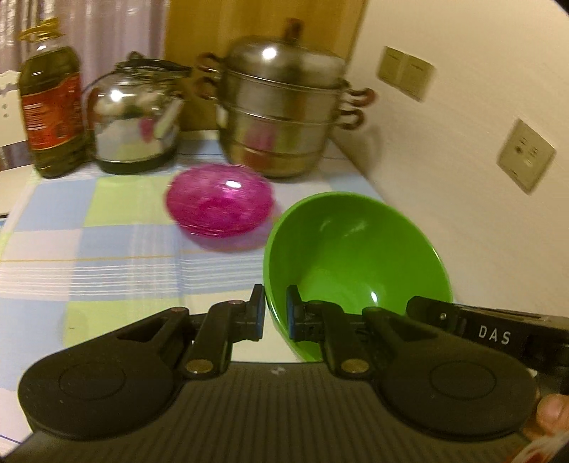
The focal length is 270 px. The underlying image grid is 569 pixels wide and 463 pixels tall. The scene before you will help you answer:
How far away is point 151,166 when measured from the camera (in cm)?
52.2

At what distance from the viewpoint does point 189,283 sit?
14.32 inches

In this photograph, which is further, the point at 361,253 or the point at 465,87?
the point at 465,87

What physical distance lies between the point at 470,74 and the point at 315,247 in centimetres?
45.5

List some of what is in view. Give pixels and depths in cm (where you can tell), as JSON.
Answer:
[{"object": "checked tablecloth", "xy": [89, 249], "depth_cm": 35.7}, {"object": "pink glass bowl", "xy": [221, 207]}, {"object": "steel steamer pot", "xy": [285, 110], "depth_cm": 45.8}, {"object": "steel kettle", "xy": [135, 118], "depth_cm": 44.1}, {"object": "oil bottle", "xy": [52, 103]}, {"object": "large green bowl", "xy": [356, 249], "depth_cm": 22.3}]

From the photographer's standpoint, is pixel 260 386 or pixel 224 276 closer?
pixel 260 386

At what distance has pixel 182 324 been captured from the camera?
0.273 feet

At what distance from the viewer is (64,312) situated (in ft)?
0.889

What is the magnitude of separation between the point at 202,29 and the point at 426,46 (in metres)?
0.517

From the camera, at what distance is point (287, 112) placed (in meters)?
0.461

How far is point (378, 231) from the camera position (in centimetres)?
21.4

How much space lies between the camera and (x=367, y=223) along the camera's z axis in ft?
0.707

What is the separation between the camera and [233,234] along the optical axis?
0.393 metres

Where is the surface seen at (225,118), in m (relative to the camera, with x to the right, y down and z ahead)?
(-0.105, -0.220, 0.508)

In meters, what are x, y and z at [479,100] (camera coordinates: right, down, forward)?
(0.362, -0.222, 0.330)

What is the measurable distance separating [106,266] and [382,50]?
0.760 meters

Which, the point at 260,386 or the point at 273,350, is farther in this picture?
the point at 273,350

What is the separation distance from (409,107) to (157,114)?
53.7 cm
